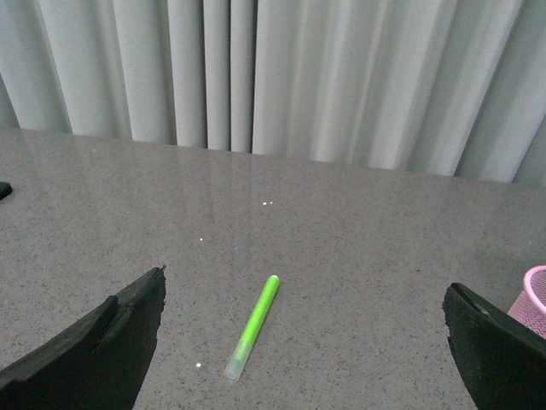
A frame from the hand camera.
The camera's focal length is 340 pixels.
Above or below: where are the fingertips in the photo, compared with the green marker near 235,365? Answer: above
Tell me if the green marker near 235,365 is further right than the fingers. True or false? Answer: false
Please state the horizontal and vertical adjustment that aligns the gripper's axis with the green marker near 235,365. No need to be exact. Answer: left by 4 centimetres, down by 22 centimetres
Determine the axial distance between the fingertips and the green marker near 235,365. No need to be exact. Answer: approx. 13 centimetres
